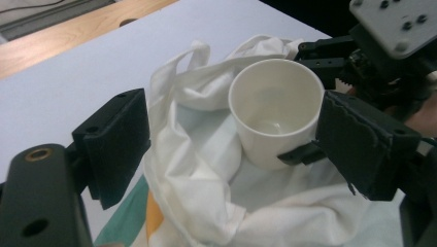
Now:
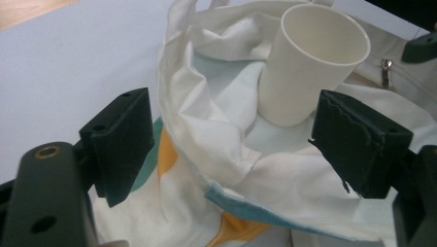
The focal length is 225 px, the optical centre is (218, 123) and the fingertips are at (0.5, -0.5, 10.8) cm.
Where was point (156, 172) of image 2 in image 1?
[145, 229]
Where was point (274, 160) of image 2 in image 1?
[257, 218]
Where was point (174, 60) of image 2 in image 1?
[159, 117]
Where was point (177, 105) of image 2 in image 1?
[164, 165]
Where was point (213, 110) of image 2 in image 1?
[199, 164]
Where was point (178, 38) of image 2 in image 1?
[161, 101]
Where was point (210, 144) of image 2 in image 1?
[196, 207]
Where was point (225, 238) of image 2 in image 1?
out of view
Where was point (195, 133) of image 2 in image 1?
[181, 196]
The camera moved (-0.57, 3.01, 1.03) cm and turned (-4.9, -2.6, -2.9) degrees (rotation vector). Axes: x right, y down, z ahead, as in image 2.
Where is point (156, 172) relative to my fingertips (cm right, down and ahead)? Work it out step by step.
Same point in image 1: (145, 229)
Lens distortion: small
With the camera's turn undone = (145, 229) rotated by (4.9, 2.6, 2.9) degrees = (154, 202)
Disparity in y = 202 - 172 = 30 px
Pixels from centre = 202 - 123 = 79 px
Depth = (focal length * move down - pixels from centre * move ahead) / disparity = (225 * 3.01 - 79 * 1.03) / 30 = (677.25 - 81.37) / 30 = 595.88 / 30 = 19.9 cm
Right of the camera = (x - centre x) * depth / focal length = (156 - 218) * 19.9 / 225 = -5.5 cm
Down from the camera = (y - centre y) * depth / focal length = (172 - 123) * 19.9 / 225 = 4.3 cm
From the fingertips = (right, down, depth) - fingertips = (-5.5, 4.3, 19.9) - (0.5, -0.5, 10.8) = (-6.0, 4.8, 9.1) cm
Would closing now pinch that exact spot? no
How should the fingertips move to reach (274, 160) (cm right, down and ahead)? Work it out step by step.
Same point in image 1: (257, 218)
Lens distortion: small
With the camera's turn undone = (257, 218) rotated by (4.9, 2.6, 2.9) degrees = (262, 199)
Disparity in y = 199 - 160 = 39 px
Pixels from centre = 199 - 123 = 76 px
Depth = (focal length * move down - pixels from centre * move ahead) / disparity = (225 * 3.01 - 76 * 1.03) / 39 = (677.25 - 78.28) / 39 = 598.97 / 39 = 15.4 cm
Right of the camera = (x - centre x) * depth / focal length = (274 - 218) * 15.4 / 225 = 3.8 cm
Down from the camera = (y - centre y) * depth / focal length = (160 - 123) * 15.4 / 225 = 2.5 cm
From the fingertips = (right, down, depth) - fingertips = (3.8, 2.5, 15.4) - (0.5, -0.5, 10.8) = (3.3, 3.0, 4.6) cm
Would closing now pinch that exact spot? no
